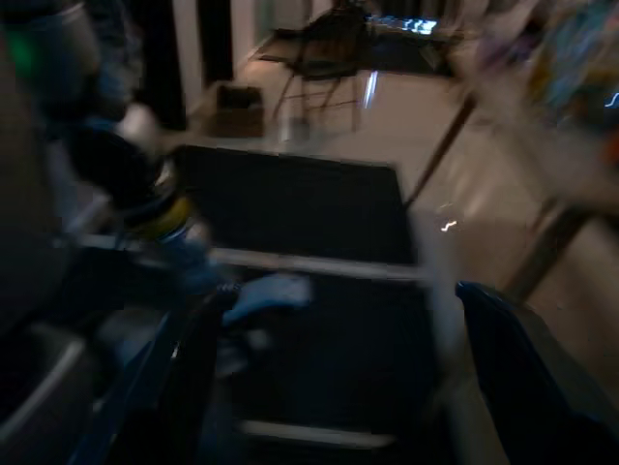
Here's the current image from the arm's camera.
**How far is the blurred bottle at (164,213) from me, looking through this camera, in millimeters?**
Looks like 439 millimeters.

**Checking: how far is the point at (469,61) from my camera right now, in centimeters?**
117.5 centimeters from the camera.

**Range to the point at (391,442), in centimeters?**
Approximately 95.4 centimeters.

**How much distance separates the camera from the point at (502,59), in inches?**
That's 43.5 inches.

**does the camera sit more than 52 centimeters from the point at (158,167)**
no

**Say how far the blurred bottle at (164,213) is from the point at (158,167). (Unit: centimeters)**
roughly 5.7 centimeters

